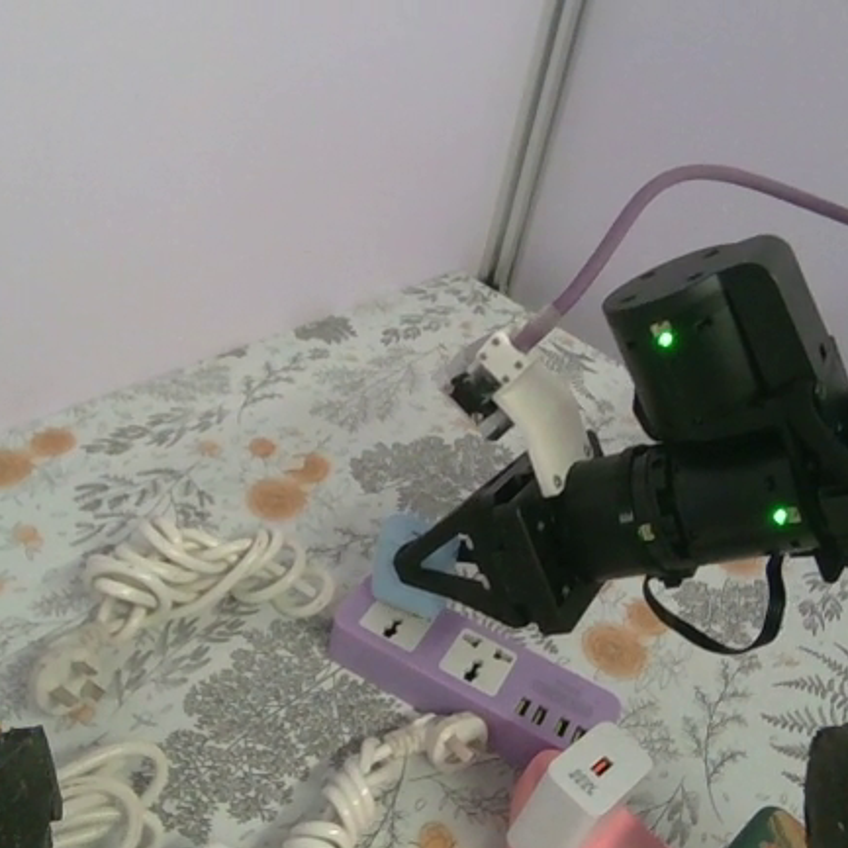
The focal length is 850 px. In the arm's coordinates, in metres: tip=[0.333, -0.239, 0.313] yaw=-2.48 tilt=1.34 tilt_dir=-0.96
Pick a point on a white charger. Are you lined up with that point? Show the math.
White charger: at (604, 764)
Where the gripper would land if it went straight down: below the picture
Offset right in the picture ~ 0.116 m
Offset up in the picture ~ 0.148 m
Picture right, in the arm's axes = (cos(yaw), sin(yaw)) = (cos(-2.48), sin(-2.48)) = (-0.789, -0.614)
Picture up, in the arm's axes = (-sin(yaw), cos(yaw)) = (0.614, -0.789)
Move = offset right * picture right + offset up * picture up = 0.116 * (-0.789, -0.614) + 0.148 * (0.614, -0.789) = (-0.001, -0.188) m
Goal = tip + move = (0.333, -0.239) + (-0.001, -0.188) = (0.332, -0.427) m
Distance to move = sqrt((-0.001)**2 + (-0.188)**2) = 0.188 m
Lined up (within 0.02 m)? 0.188 >= 0.02, so no
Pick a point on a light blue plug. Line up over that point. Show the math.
Light blue plug: at (408, 598)
Where the gripper would land if it went straight down: below the picture
Offset right in the picture ~ 0.038 m
Offset up in the picture ~ 0.265 m
Picture right, in the arm's axes = (cos(yaw), sin(yaw)) = (cos(-2.48), sin(-2.48)) = (-0.789, -0.614)
Picture up, in the arm's axes = (-sin(yaw), cos(yaw)) = (0.614, -0.789)
Move = offset right * picture right + offset up * picture up = 0.038 * (-0.789, -0.614) + 0.265 * (0.614, -0.789) = (0.133, -0.232) m
Goal = tip + move = (0.333, -0.239) + (0.133, -0.232) = (0.466, -0.471) m
Distance to move = sqrt(0.133**2 + (-0.232)**2) = 0.267 m
Lined up already (within 0.02 m)? 0.267 >= 0.02, so no
